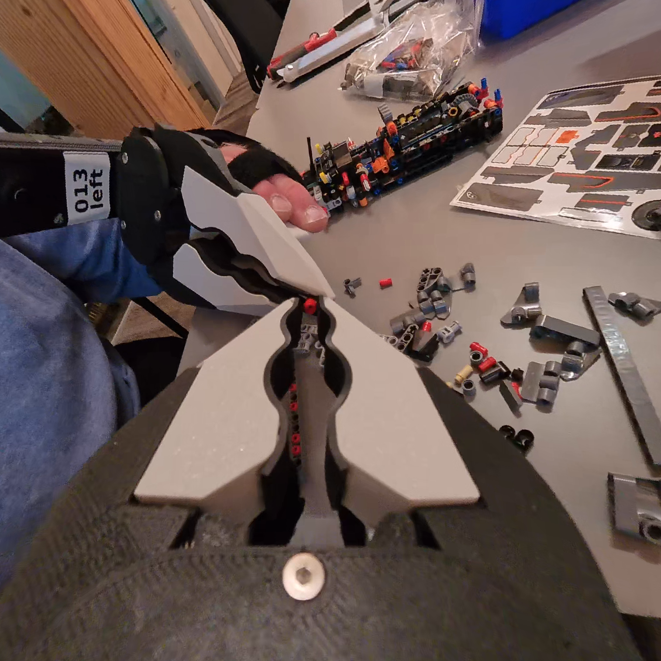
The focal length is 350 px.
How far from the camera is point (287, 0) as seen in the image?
1.602 metres

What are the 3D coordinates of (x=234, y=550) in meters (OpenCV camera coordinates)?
(-0.014, 0.033, 0.051)

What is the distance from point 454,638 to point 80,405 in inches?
15.89

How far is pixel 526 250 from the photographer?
0.846 ft

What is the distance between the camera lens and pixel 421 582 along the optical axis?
50mm

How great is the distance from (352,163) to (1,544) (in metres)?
0.445

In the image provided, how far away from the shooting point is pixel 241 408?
80 millimetres

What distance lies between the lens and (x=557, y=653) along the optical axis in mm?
44

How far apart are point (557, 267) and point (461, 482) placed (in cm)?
22.3

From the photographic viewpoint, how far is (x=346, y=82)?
0.546m

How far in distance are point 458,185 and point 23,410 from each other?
43.5 cm

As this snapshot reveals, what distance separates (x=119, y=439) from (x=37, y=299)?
366 mm

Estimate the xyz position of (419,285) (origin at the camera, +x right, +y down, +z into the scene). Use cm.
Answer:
(6.6, -3.4, 27.0)

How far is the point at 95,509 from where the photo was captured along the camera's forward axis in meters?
0.058

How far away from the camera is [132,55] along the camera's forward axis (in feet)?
1.975

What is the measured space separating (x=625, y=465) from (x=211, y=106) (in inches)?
200.03

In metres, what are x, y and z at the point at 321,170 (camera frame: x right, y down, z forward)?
(-0.011, -0.168, 0.371)

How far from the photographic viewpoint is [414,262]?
0.296 metres
